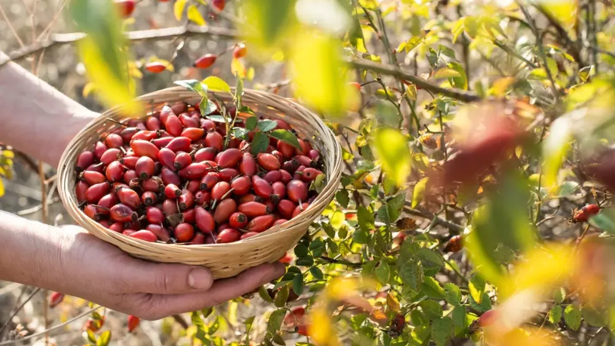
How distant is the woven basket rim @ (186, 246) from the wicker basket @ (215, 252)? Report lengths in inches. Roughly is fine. 1 in
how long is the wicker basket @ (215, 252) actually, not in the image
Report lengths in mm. 234 mm
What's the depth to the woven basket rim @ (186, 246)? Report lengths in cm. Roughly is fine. 69 cm
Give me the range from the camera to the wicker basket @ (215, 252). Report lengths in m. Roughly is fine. 0.69 m
